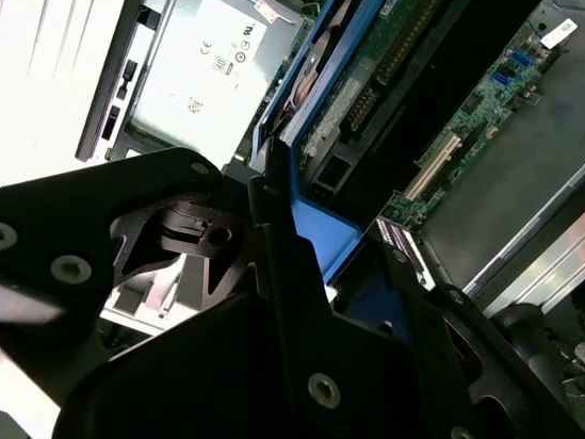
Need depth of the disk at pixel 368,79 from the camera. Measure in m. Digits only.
0.126
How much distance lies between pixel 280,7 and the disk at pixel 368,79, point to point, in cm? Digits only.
16.5
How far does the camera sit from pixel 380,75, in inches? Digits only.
4.9
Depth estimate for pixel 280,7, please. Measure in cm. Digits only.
26.1
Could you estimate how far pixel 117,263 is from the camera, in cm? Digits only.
9.1
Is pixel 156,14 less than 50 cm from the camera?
Yep
